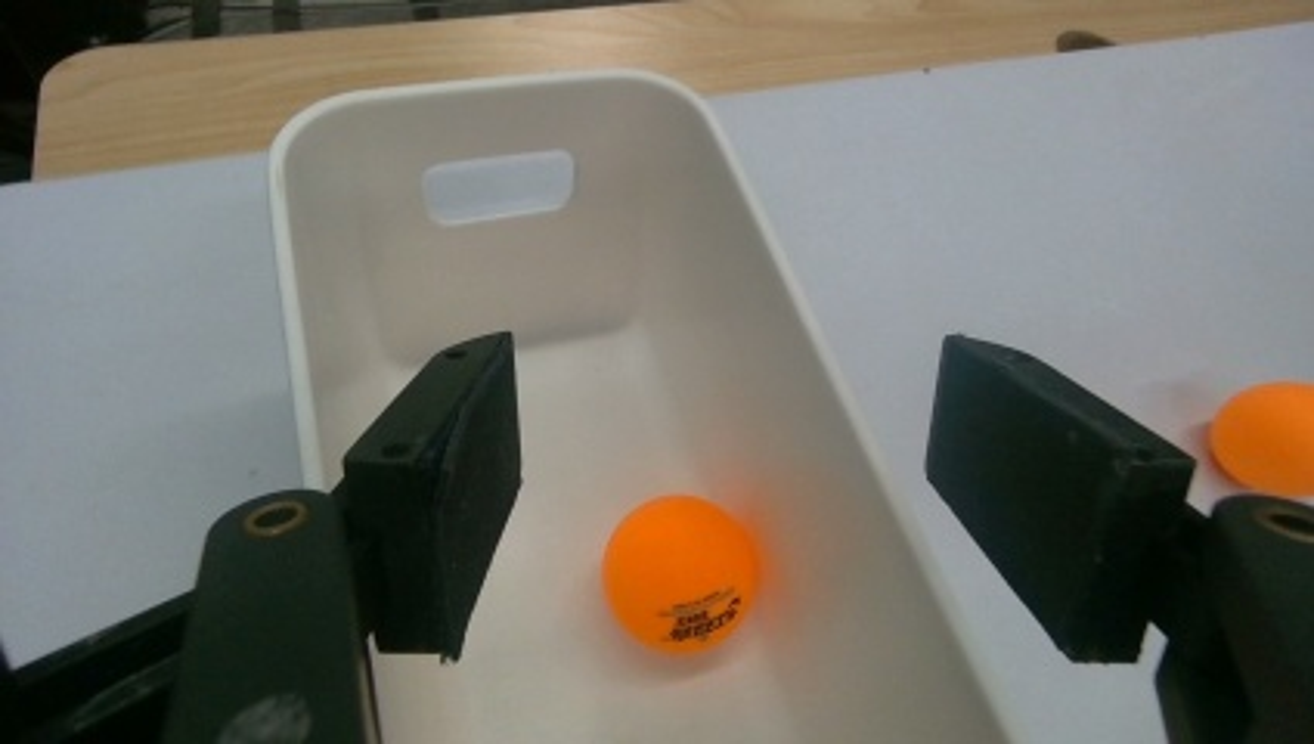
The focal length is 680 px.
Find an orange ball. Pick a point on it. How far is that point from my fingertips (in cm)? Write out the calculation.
Where the fingertips would meet: at (717, 384), depth ~ 11.2 cm
Orange ball: at (683, 556), depth ~ 17.4 cm
Ahead = object depth - fingertip depth = 17.4 - 11.2 = 6.2 cm
Right of the fingertips ~ -0.3 cm
Down from the fingertips ~ 4.6 cm
Straight-line distance = sqrt(ahead**2 + right**2 + down**2) = sqrt(6.2**2 + (-0.3)**2 + 4.6**2) = 7.7 cm
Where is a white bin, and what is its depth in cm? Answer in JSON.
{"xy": [590, 178], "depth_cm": 18.8}
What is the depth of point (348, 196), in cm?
16.4
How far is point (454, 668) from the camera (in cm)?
18.4
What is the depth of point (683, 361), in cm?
21.3
